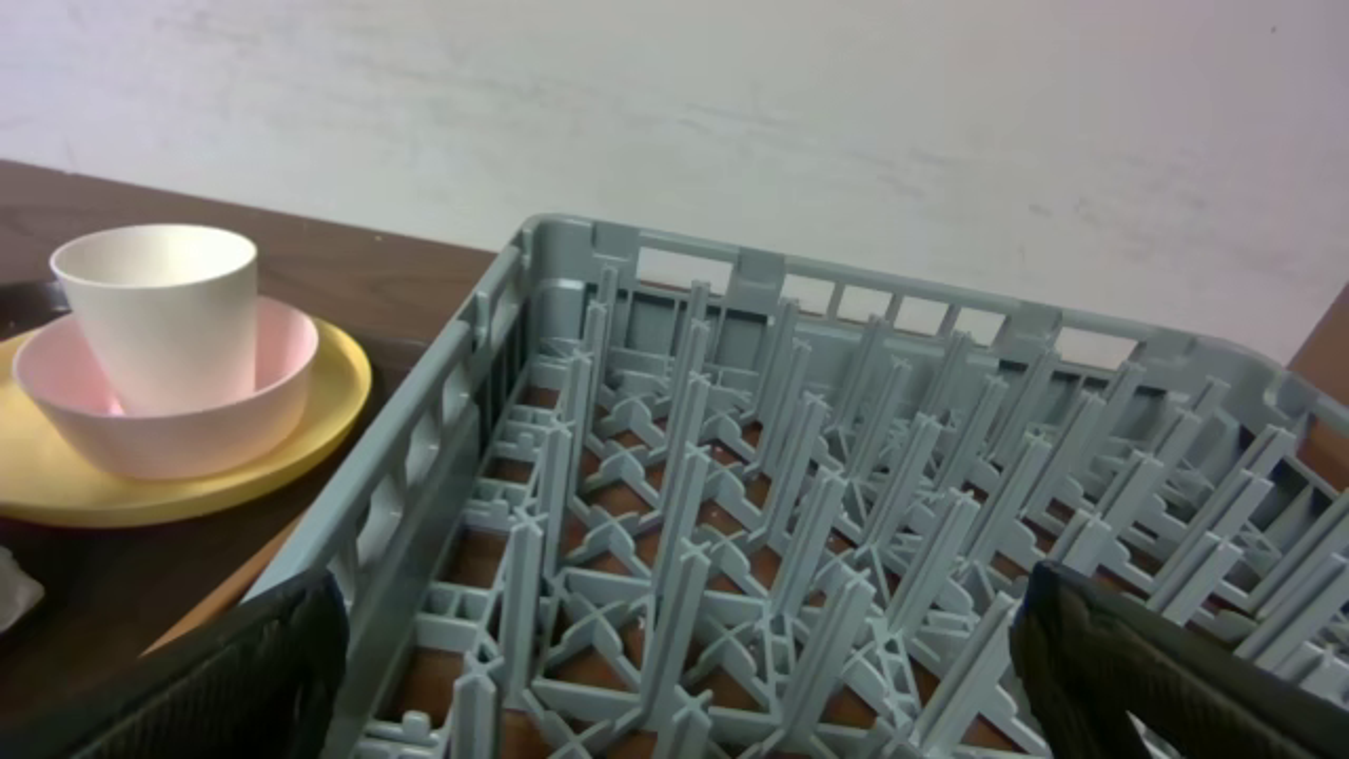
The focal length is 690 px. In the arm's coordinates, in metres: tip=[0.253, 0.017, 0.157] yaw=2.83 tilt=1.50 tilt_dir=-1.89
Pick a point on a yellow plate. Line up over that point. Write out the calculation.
Yellow plate: at (64, 494)
Where the gripper would land: below the picture
Offset right in the picture ≈ -0.245 m
Offset up in the picture ≈ 0.165 m
Picture right, in the arm's axes = (cos(yaw), sin(yaw)) = (cos(2.83), sin(2.83)) = (-0.952, 0.307)
Picture up, in the arm's axes = (-sin(yaw), cos(yaw)) = (-0.307, -0.952)
Move = offset right × picture right + offset up × picture up = -0.245 × (-0.952, 0.307) + 0.165 × (-0.307, -0.952) = (0.183, -0.232) m
New position = tip + move = (0.253, 0.017) + (0.183, -0.232) = (0.436, -0.215) m
Length of the move = √(0.183² + (-0.232)²) = 0.295 m
Lined up before the move (within 0.02 m)? 0.295 ≥ 0.02, so no
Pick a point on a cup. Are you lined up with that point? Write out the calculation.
Cup: at (184, 294)
Where the gripper would land: below the picture
Offset right in the picture ≈ -0.202 m
Offset up in the picture ≈ 0.203 m
Picture right, in the arm's axes = (cos(yaw), sin(yaw)) = (cos(2.83), sin(2.83)) = (-0.952, 0.307)
Picture up, in the arm's axes = (-sin(yaw), cos(yaw)) = (-0.307, -0.952)
Move = offset right × picture right + offset up × picture up = -0.202 × (-0.952, 0.307) + 0.203 × (-0.307, -0.952) = (0.130, -0.255) m
New position = tip + move = (0.253, 0.017) + (0.130, -0.255) = (0.383, -0.238) m
Length of the move = √(0.130² + (-0.255)²) = 0.286 m
Lined up (within 0.02 m)? 0.286 ≥ 0.02, so no
